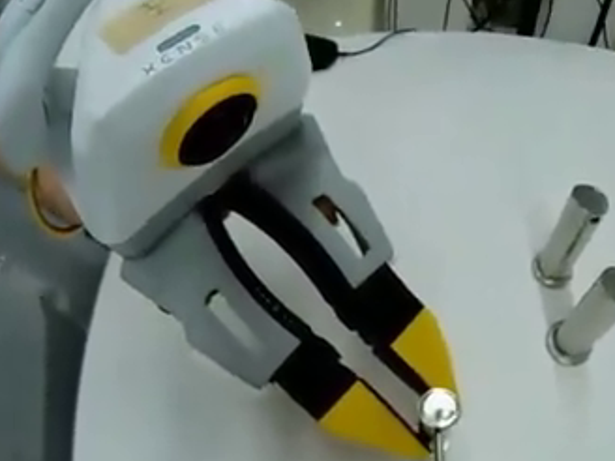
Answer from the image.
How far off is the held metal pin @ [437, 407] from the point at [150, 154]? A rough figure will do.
108 mm

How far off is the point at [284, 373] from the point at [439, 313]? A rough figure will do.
104 mm

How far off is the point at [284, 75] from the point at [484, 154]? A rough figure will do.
214 mm

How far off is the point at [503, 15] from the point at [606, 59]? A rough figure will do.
1880 mm

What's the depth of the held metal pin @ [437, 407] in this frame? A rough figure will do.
109 mm

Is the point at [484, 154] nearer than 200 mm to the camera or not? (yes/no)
no

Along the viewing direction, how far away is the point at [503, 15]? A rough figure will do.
1806 mm

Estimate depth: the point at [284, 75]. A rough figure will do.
97 mm

